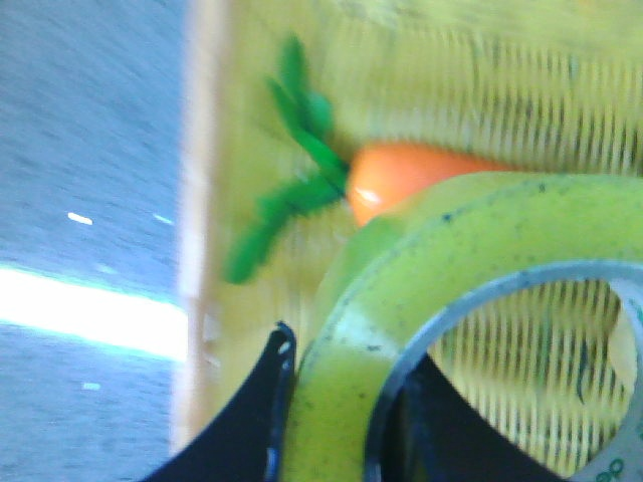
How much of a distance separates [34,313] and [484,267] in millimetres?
239

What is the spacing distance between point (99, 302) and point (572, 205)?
0.23 m

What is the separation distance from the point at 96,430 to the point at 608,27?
30.6cm

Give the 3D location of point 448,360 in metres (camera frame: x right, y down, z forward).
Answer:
(0.062, 0.065, 0.247)

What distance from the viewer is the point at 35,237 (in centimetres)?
24.3

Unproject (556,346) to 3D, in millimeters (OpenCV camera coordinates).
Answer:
(115, 58, 248)

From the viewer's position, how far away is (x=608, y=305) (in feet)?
0.82

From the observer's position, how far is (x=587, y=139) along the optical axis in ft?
0.80

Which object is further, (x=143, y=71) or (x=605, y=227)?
(x=143, y=71)

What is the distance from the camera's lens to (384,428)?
0.261 ft

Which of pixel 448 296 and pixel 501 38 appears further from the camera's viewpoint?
pixel 501 38

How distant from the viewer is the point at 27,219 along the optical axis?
24.3cm

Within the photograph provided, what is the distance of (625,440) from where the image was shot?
13.0 centimetres

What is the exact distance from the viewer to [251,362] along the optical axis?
22.8cm

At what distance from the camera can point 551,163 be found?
0.796 ft

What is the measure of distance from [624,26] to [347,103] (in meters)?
0.13

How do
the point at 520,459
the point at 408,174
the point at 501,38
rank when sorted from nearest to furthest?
the point at 520,459, the point at 408,174, the point at 501,38

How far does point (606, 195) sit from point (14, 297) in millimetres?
260

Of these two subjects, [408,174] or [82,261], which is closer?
[408,174]

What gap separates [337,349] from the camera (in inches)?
3.18

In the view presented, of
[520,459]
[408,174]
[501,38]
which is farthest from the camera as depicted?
[501,38]

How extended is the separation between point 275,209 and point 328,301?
0.15 meters

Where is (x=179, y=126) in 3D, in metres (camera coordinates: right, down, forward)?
(-0.073, -0.052, 0.246)
